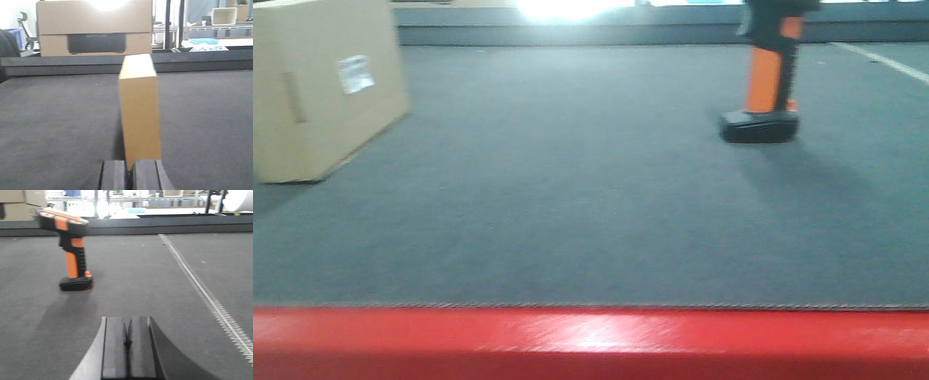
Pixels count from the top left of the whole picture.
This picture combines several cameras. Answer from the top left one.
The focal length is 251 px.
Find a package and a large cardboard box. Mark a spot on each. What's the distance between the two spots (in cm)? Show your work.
Package: pixel (140, 111), depth ~ 33.1 cm
Large cardboard box: pixel (95, 27), depth ~ 118.4 cm
Difference in the image plane ~ 40.4 cm
Depth difference = 118.4 - 33.1 = 85.3 cm
Distance = sqrt(difference in the image plane**2 + depth difference**2) = sqrt(40.4**2 + 85.3**2) = 94.4 cm
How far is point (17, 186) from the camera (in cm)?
36.6
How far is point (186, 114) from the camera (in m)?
0.606
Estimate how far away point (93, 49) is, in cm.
122.4
